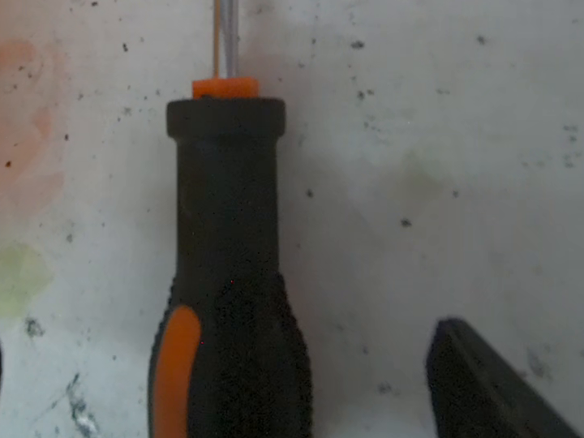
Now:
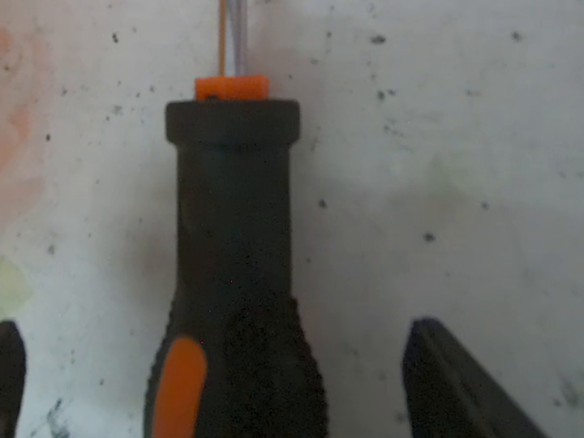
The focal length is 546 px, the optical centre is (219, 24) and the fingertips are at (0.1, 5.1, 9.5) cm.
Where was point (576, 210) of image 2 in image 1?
[538, 196]
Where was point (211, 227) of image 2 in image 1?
[206, 212]
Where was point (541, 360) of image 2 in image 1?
[509, 334]
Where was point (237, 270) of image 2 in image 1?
[228, 249]
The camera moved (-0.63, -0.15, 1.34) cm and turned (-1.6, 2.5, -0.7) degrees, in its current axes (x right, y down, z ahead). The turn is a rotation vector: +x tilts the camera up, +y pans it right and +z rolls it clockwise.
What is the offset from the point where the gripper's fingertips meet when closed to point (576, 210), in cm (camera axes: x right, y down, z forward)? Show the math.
In image 1: (538, 196)
Lens distortion: small
Without the rotation = (538, 196) rotated by (1.6, -2.5, 0.7) degrees = (502, 179)
Disparity in x = 502 − 576 = -74 px
Pixels from centre = 502 − 219 = 283 px
Depth = (focal length × move right − pixels from centre × move ahead) / disparity = (546 × (-0.63) − 283 × 1.34) / (-74) = (-343.98 − 379.22) / (-74) = -723.2 / (-74) = 9.8 cm
Right of the camera ≈ 6.4 cm
Down from the camera ≈ 3.1 cm
Offset = (right, down, depth) − fingertips = (6.4, 3.1, 9.8) − (0.1, 5.1, 9.5) = (6.3, -2.0, 0.3) cm
Would the fingertips close on that exact spot? no
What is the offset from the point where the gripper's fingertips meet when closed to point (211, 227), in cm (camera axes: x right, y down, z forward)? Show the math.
In image 1: (206, 212)
Lens distortion: small
Without the rotation = (206, 212) rotated by (1.6, -2.5, 0.7) degrees = (180, 195)
Disparity in y = 195 − 227 = -32 px
Pixels from centre = 195 − 24 = 171 px
Depth = (focal length × move down − pixels from centre × move ahead) / disparity = (546 × (-0.15) − 171 × 1.34) / (-32) = (-81.9 − 229.14) / (-32) = -311.04 / (-32) = 9.7 cm
Right of the camera ≈ -0.1 cm
Down from the camera ≈ 3.4 cm
Offset = (right, down, depth) − fingertips = (-0.1, 3.4, 9.7) − (0.1, 5.1, 9.5) = (-0.2, -1.7, 0.2) cm
Would the fingertips close on that exact spot? maybe
